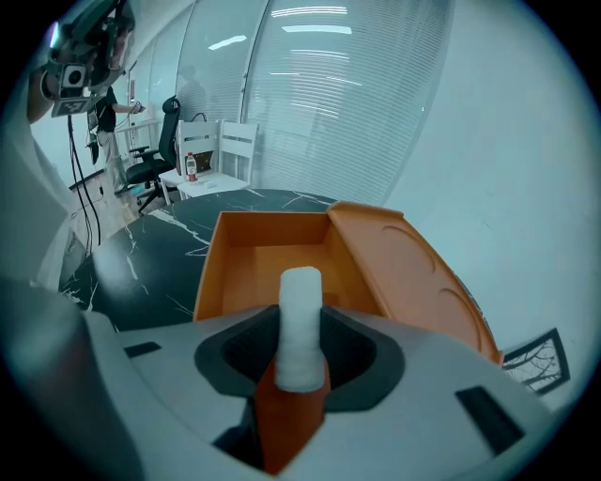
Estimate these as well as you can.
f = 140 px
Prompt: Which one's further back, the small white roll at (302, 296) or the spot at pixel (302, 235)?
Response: The more distant is the spot at pixel (302, 235).

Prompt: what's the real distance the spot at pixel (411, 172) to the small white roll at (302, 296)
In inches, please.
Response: About 35.2 inches apart.

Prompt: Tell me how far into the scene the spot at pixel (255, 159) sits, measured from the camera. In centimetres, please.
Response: 93.3 centimetres, roughly.

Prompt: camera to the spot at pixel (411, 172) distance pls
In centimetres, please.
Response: Around 62.3 centimetres.

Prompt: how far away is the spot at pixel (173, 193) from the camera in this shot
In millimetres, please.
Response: Its depth is about 1256 millimetres.

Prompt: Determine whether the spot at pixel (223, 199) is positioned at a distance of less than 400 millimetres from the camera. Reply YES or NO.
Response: YES.

